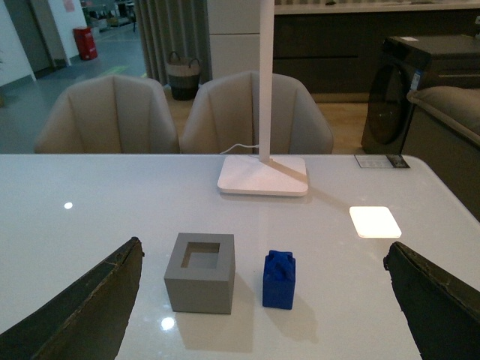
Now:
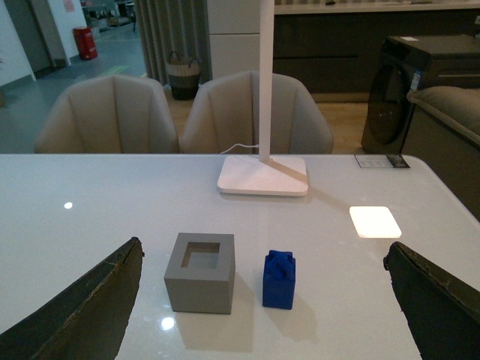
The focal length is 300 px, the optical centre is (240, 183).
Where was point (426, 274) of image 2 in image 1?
on the gripper
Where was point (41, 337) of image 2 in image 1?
on the gripper
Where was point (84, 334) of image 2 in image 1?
on the gripper
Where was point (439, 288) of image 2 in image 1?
on the gripper
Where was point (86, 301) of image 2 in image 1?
on the gripper
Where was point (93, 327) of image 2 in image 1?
on the gripper
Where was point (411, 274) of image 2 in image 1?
on the gripper
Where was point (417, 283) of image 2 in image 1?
on the gripper
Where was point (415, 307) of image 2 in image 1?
on the gripper
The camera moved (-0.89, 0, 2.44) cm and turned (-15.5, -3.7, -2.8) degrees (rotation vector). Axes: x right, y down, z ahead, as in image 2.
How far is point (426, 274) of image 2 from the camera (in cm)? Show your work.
Same point in image 1: it moves with the camera, so can't triangulate
Depth by eye ≈ 8.1 cm
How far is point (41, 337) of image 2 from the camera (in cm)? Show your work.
Same point in image 1: it moves with the camera, so can't triangulate
Depth by eye ≈ 6.0 cm
